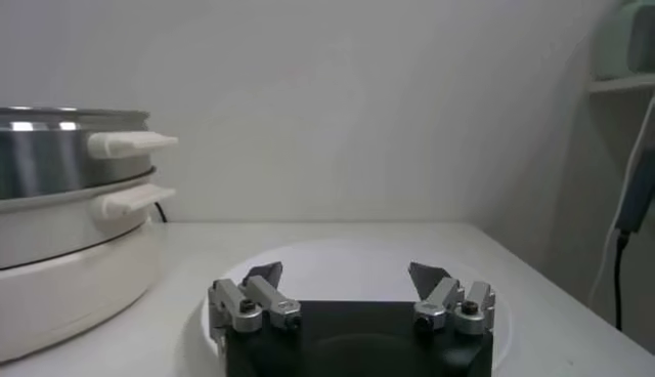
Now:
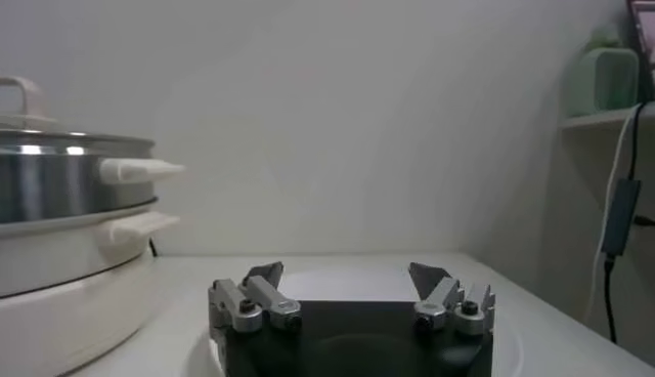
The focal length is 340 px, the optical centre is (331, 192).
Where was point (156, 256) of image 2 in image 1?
[164, 221]
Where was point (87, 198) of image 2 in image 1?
[80, 172]
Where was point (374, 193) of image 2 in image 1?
[380, 161]
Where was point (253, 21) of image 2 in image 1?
out of view
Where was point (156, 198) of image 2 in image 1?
[153, 168]
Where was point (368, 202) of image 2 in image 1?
[375, 171]
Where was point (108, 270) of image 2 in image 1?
[106, 243]
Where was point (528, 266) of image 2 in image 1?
[538, 238]
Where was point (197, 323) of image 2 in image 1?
[197, 291]
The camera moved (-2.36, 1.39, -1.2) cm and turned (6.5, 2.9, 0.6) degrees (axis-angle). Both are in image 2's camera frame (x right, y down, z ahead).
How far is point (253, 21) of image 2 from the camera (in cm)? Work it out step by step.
Same point in image 1: out of view, so can't triangulate
Depth by eye ≈ 65.3 cm
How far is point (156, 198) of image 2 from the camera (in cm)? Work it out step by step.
Same point in image 1: (153, 168)
Lens distortion: small
With the camera's turn undone = (153, 168) rotated by (-6.5, -2.9, -0.6) degrees = (131, 209)
Parallax in x = 131 - 156 = -25 px
Pixels from centre = 131 - 331 = -200 px
Depth = (focal length * move right - pixels from centre * move ahead) / parallax = (340 * (-2.36) - (-200) * (-1.2)) / (-25) = (-802.4 - 240) / (-25) = -1042.4 / (-25) = 41.7 cm
